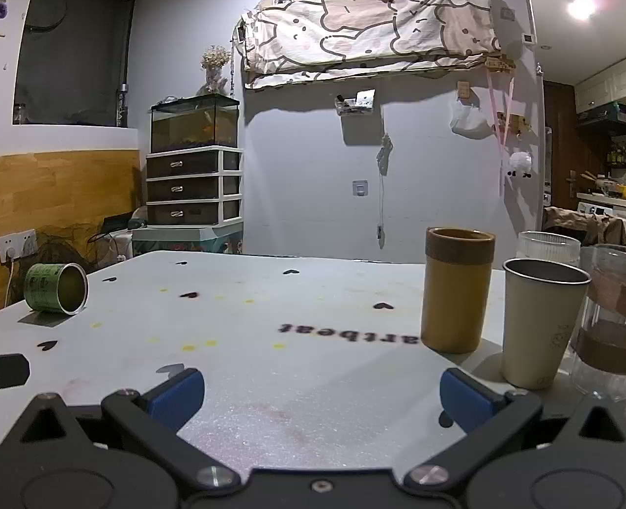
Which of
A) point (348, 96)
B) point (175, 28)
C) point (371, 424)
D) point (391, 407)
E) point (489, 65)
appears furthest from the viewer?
point (175, 28)

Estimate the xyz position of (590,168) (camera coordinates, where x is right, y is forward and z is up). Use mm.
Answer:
(2520, 2571, 842)

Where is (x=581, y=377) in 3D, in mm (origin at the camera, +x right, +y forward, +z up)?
(237, 245, -104)

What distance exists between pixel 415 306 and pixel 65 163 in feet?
4.28

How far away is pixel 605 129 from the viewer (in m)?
2.25

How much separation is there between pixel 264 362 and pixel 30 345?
301 millimetres

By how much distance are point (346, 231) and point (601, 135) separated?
298.1 centimetres

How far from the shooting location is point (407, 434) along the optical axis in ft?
0.73

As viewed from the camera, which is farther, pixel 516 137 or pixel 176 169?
pixel 176 169

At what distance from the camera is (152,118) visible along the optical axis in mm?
1234

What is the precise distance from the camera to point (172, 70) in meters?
1.38

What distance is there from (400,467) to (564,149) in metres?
3.48

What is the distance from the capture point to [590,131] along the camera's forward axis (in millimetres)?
2482

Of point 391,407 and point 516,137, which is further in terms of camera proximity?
point 516,137

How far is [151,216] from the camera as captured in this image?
1285 mm

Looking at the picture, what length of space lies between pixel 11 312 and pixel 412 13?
1.40m

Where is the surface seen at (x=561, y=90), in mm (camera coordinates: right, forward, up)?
(2250, 2536, 1566)

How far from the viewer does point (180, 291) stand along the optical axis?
0.55 meters

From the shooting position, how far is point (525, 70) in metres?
1.00

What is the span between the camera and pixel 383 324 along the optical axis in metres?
0.42

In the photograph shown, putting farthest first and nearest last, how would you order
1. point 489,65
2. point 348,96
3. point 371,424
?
point 348,96 > point 489,65 > point 371,424

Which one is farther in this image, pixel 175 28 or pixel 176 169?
pixel 175 28

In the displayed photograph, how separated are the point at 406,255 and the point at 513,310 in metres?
1.02
